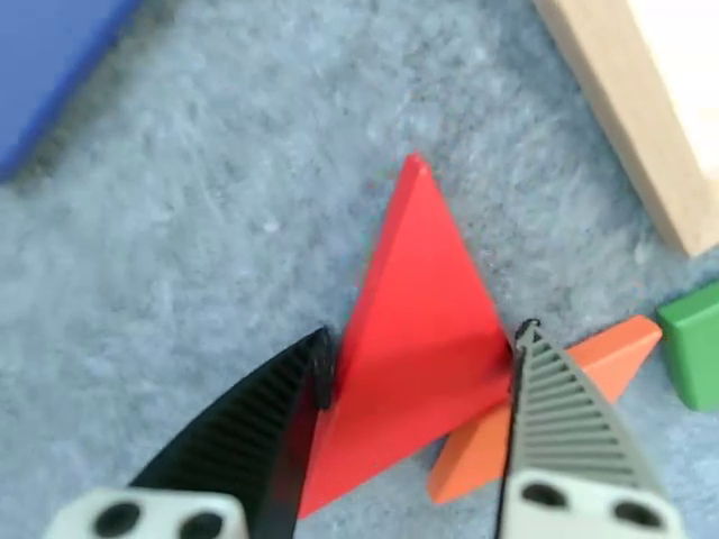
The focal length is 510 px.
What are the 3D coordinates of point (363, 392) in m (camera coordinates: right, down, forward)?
(0.001, 0.028, 0.118)

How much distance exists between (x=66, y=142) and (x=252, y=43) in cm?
3.7

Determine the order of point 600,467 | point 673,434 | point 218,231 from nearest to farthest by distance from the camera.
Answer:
point 600,467, point 218,231, point 673,434

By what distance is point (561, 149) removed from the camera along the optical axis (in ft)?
0.338

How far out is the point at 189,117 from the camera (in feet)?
0.295

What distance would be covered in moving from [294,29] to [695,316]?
11.0cm

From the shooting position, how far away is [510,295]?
120mm

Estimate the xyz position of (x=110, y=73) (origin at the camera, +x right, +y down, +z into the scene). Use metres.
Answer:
(-0.041, -0.033, 0.085)

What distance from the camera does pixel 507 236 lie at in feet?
0.365

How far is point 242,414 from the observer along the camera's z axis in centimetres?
9.6

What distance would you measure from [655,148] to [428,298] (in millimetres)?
52

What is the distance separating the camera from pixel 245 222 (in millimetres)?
101

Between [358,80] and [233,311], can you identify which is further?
[233,311]

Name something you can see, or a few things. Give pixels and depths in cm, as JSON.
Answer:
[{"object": "red triangle", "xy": [421, 304], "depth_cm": 10.8}, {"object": "tray wall", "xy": [629, 125], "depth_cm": 9.3}]

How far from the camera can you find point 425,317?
11.0 cm

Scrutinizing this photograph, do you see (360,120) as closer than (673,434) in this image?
Yes

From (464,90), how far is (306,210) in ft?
0.124

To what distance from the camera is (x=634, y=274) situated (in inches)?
4.81
